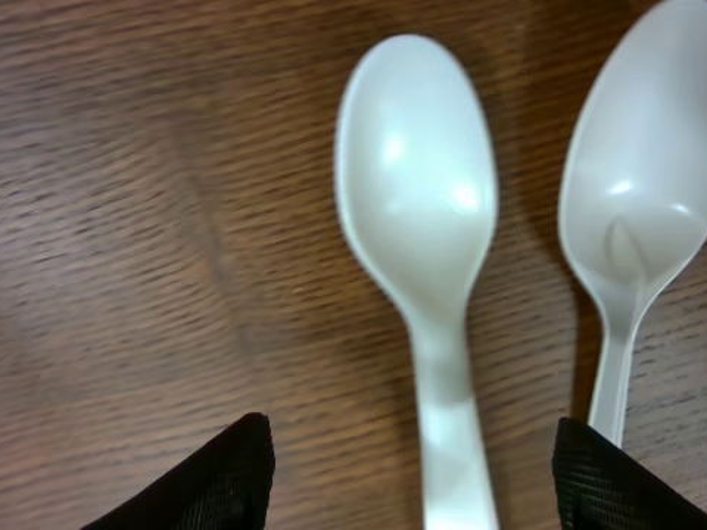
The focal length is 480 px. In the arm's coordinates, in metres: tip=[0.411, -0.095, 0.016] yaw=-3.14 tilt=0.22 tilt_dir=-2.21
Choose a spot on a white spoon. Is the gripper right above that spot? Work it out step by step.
White spoon: at (657, 131)
Where the gripper would land: (398, 375)
Offset right in the image ≈ 0.051 m
Offset up in the image ≈ 0.059 m
Image right, in the arm's axes = (cos(yaw), sin(yaw)) = (cos(-3.14), sin(-3.14)) = (-1.000, -0.002)
Image up, in the arm's axes = (-sin(yaw), cos(yaw)) = (0.002, -1.000)
Move = offset right * image right + offset up * image up = 0.051 * (-1.000, -0.002) + 0.059 * (0.002, -1.000) = (-0.051, -0.059) m
Goal = tip + move = (0.411, -0.095) + (-0.051, -0.059) = (0.360, -0.154) m
Length of the move = sqrt((-0.051)^2 + (-0.059)^2) = 0.078 m
Lined up (within 0.02 m)? 0.078 >= 0.02, so no
